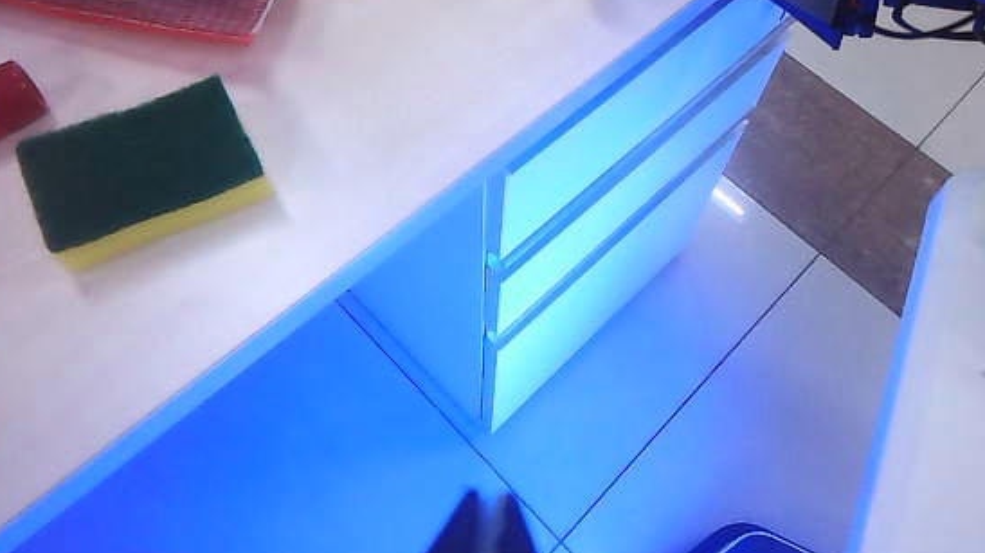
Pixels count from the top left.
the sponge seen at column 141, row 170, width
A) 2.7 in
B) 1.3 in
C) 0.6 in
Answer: A)
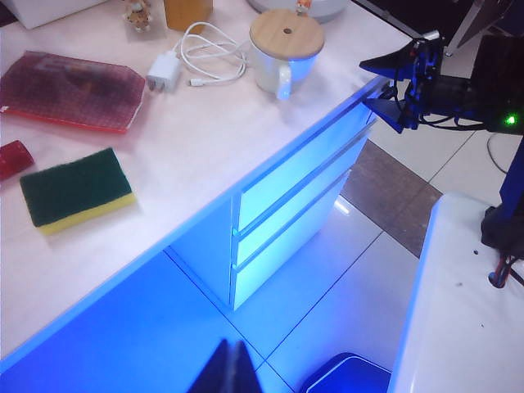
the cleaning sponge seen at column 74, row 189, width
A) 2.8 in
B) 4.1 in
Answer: A)
